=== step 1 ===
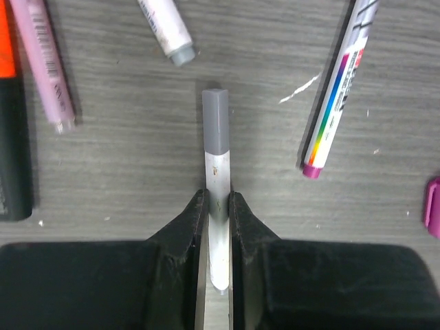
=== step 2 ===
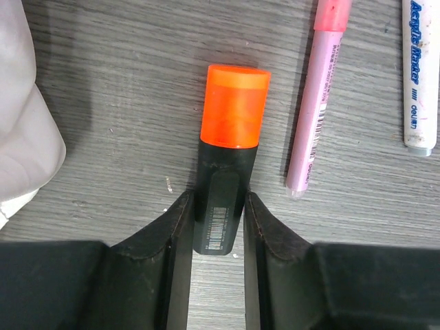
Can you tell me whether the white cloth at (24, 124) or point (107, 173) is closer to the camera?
the white cloth at (24, 124)

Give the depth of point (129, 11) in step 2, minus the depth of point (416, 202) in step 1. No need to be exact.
-7 centimeters

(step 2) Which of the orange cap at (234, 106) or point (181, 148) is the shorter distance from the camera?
the orange cap at (234, 106)

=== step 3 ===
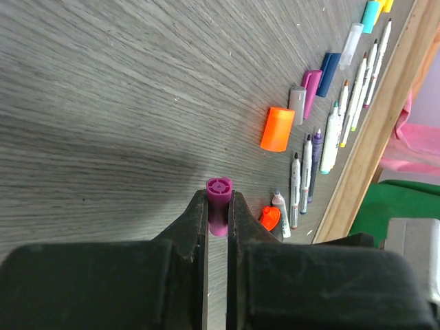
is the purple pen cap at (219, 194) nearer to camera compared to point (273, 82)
yes

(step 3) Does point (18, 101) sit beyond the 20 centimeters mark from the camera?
no

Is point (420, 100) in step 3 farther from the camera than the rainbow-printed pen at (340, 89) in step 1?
yes

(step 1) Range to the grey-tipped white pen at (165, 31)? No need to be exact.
11 centimeters

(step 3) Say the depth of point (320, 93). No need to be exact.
25 centimeters

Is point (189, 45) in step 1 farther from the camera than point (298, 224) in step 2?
no

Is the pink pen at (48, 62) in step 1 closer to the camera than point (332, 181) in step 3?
yes

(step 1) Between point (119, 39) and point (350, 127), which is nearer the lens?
point (119, 39)

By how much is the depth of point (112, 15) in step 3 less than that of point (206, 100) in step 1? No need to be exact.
3 centimeters

